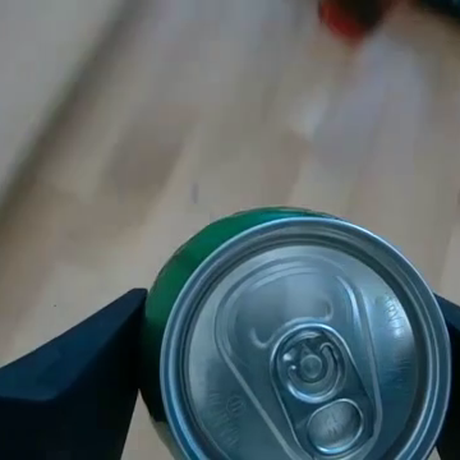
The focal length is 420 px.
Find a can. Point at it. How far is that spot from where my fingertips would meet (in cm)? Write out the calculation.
Where the fingertips would meet: pixel (261, 306), depth ≈ 11.0 cm
Can: pixel (298, 340), depth ≈ 7.8 cm
Forward = object depth − fingertip depth = 7.8 − 11.0 = -3.2 cm
Right of the fingertips ≈ 0.4 cm
Down from the fingertips ≈ 0.1 cm
Total distance = √(forward² + right² + down²) = √((-3.2)² + 0.4² + 0.1²) = 3.2 cm
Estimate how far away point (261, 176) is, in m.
0.335
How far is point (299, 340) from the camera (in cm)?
7.8
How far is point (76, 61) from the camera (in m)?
0.282
